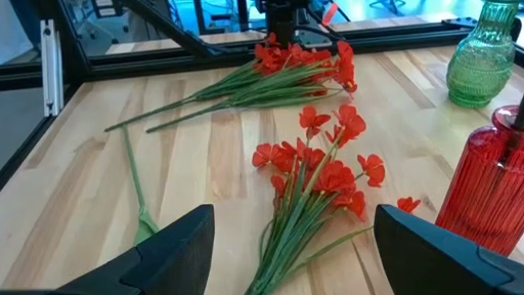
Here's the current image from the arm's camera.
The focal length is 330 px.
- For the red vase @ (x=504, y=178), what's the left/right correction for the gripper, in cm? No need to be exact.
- 12 cm right
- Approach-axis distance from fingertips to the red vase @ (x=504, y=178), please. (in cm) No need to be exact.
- Approx. 8 cm
